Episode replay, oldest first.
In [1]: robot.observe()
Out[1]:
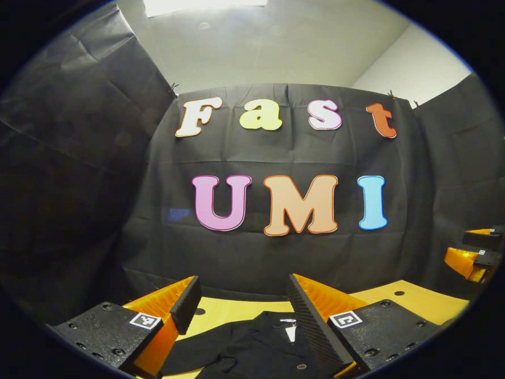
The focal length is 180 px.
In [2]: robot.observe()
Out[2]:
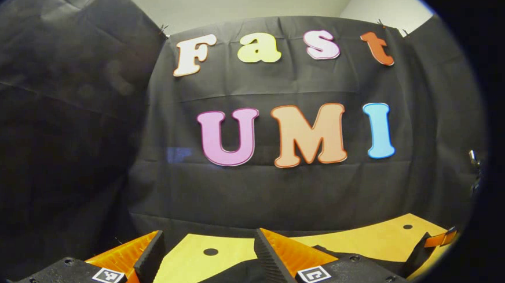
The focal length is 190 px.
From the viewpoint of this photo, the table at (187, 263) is 41.6 cm away.
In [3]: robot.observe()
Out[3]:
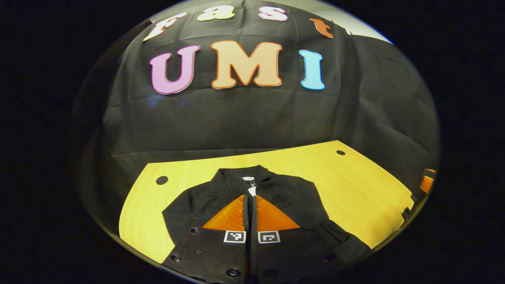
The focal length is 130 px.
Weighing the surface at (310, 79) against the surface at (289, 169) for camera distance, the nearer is the surface at (289, 169).
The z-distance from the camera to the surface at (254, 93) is 54.8 cm.
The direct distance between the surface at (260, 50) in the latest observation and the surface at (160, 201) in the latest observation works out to 78.1 cm.
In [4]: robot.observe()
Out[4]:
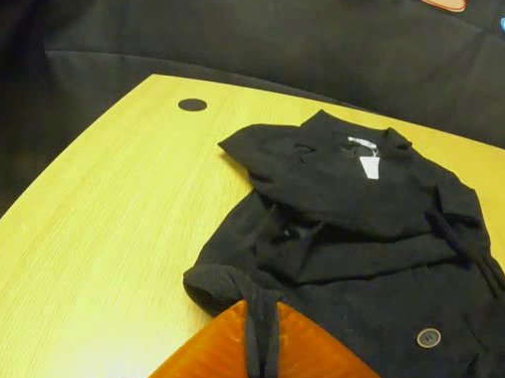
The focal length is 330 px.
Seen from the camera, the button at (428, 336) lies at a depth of 23.0 cm.
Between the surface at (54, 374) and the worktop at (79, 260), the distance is 13.1 cm.
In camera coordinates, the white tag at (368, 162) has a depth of 44.1 cm.
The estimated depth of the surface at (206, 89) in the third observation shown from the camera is 50.5 cm.
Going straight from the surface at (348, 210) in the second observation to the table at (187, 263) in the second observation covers 71.8 cm.
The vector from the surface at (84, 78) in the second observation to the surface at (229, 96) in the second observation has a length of 65.3 cm.
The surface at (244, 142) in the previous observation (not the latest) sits 65.6 cm from the camera.
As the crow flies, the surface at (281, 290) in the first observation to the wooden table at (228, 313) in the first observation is 31.2 cm.
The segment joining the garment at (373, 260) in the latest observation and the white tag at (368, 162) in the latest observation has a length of 20.2 cm.
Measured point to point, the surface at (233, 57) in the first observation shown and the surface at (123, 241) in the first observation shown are 217.3 cm apart.
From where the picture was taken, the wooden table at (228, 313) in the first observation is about 47.8 cm away.
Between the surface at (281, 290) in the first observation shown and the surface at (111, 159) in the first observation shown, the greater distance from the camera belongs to the surface at (281, 290) in the first observation shown.
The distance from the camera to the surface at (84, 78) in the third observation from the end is 39.9 cm.
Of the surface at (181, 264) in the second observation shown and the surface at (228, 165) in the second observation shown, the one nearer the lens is the surface at (181, 264) in the second observation shown.
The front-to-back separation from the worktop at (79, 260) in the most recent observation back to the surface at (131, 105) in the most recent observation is 25.5 cm.
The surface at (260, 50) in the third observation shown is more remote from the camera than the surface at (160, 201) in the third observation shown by 17.5 cm.
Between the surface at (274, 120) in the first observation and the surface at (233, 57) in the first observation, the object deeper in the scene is the surface at (233, 57) in the first observation.
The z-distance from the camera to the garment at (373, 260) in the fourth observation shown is 29.0 cm.
